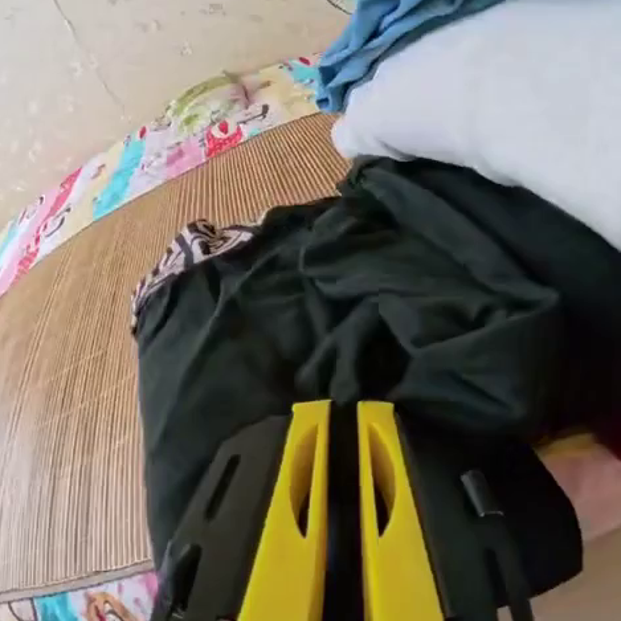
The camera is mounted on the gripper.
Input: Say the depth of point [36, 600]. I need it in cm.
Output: 30.7
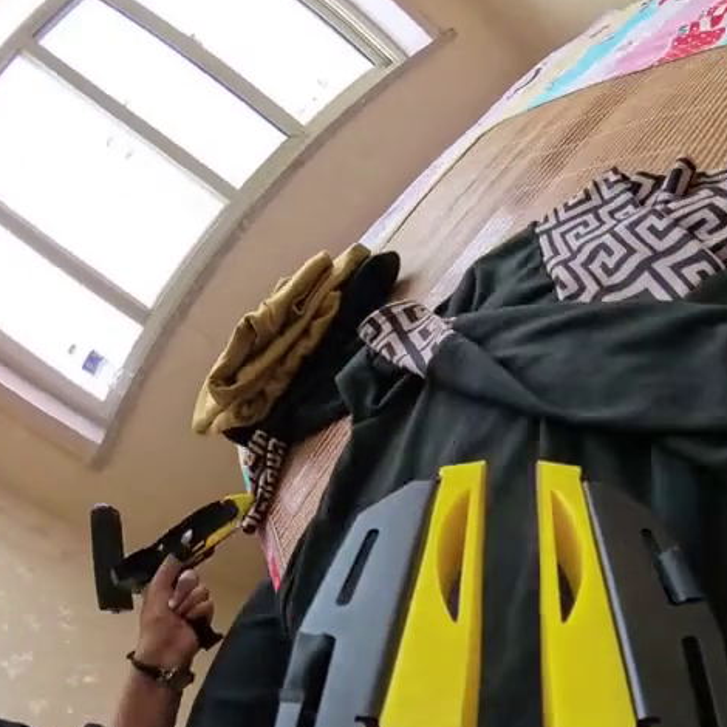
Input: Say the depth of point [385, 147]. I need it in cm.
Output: 163.8
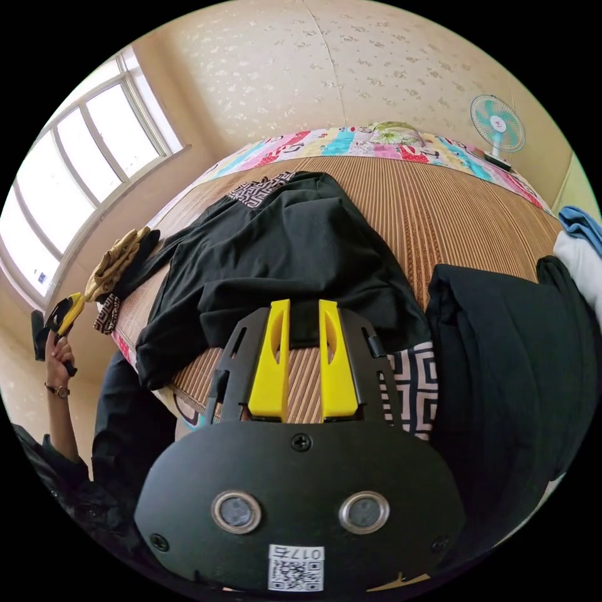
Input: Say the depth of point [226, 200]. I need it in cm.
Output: 53.9
